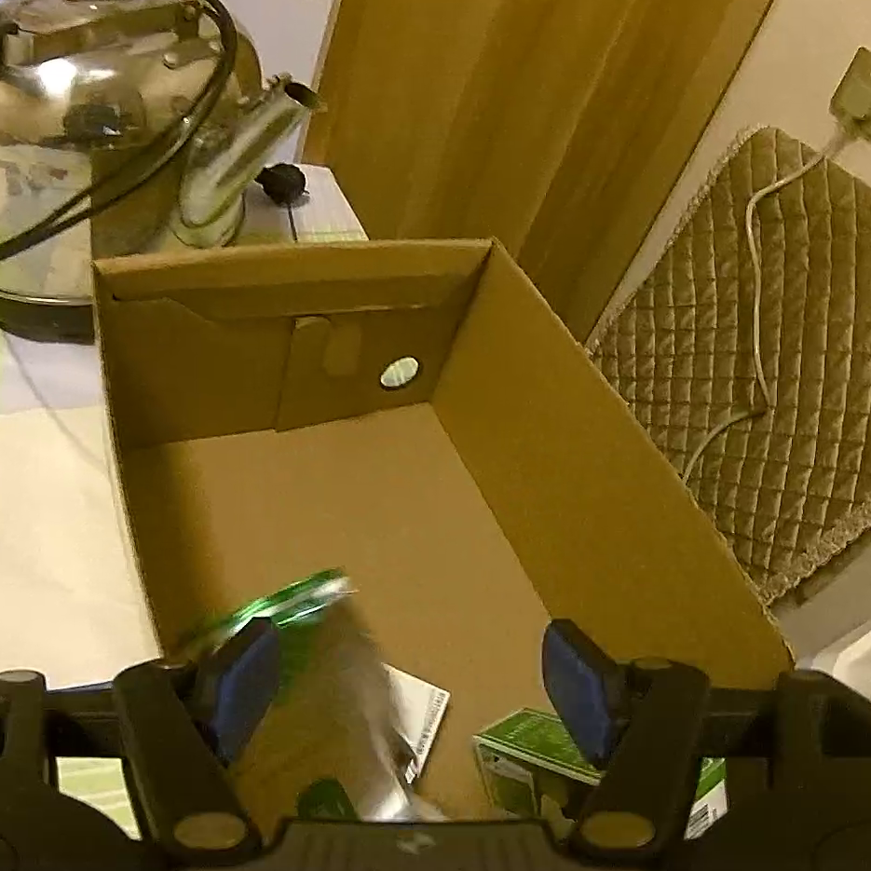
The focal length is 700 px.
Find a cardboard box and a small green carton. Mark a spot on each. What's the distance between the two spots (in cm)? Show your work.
Cardboard box: at (487, 496), depth ≈ 41.4 cm
Small green carton: at (534, 774), depth ≈ 25.1 cm
Offset in the image plane ≈ 10.2 cm
Depth offset = 41.4 - 25.1 = 16.3 cm
Straight-line distance = sqrt(offset in the image plane^2 + depth offset^2) = sqrt(10.2^2 + 16.3^2) = 19.2 cm
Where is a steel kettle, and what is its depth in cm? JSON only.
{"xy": [104, 115], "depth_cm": 31.1}
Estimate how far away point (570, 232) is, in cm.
83.4
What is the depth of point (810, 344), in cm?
61.9
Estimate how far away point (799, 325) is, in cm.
62.9
